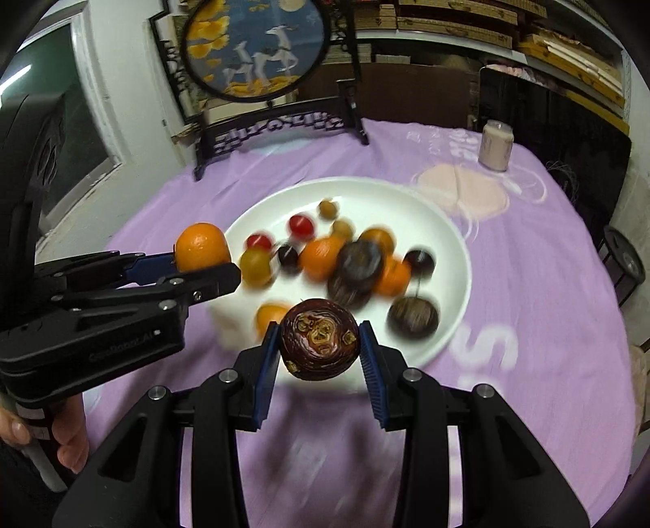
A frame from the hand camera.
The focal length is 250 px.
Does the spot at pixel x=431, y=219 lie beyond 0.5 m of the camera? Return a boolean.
False
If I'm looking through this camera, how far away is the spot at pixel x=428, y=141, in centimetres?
46.6
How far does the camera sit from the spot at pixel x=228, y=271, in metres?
0.137
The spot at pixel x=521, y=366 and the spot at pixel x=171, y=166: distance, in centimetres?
166.2
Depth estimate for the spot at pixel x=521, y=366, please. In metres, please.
0.155
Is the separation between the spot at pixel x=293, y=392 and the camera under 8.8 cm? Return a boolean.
False
